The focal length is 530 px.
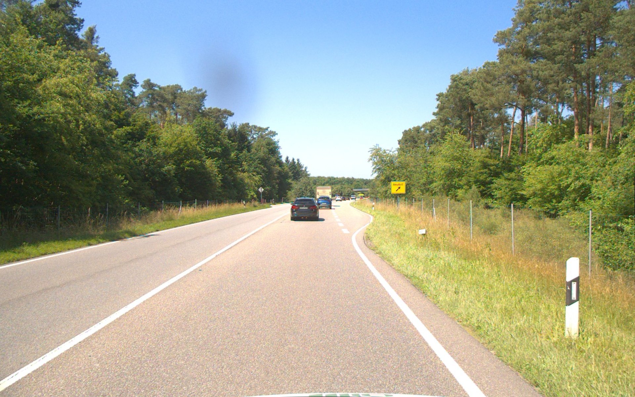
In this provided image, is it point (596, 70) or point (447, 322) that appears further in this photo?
point (596, 70)

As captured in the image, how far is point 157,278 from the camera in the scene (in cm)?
998

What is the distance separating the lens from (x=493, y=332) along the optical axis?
597 cm

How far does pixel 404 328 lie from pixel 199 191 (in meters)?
55.3

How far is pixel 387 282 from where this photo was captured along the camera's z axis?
9796 mm

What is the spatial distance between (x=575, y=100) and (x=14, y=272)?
4302 cm

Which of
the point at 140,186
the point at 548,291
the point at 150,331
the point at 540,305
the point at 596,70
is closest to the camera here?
the point at 150,331

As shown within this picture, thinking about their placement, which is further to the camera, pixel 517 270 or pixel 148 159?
pixel 148 159

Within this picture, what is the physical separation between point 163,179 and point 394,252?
142 ft

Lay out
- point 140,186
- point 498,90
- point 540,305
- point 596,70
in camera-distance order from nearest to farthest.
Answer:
1. point 540,305
2. point 596,70
3. point 140,186
4. point 498,90

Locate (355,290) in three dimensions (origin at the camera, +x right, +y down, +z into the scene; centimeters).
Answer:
(55, 151, 887)

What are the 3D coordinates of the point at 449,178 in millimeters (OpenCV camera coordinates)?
(16886, -2122, 70853)

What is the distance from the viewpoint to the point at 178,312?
710cm

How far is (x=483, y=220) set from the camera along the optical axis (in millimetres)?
25869

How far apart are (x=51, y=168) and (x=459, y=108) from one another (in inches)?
2433

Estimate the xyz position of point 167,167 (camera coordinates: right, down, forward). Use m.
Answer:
(-14.91, -2.54, 51.14)

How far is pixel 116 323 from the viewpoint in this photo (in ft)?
21.0

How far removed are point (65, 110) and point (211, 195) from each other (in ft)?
124

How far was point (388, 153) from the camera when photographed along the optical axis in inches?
2822

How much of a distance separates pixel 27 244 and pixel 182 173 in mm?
43746

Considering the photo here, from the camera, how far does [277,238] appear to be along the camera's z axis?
19.8 meters

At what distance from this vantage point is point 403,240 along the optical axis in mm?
18450

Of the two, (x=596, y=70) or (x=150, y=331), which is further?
(x=596, y=70)
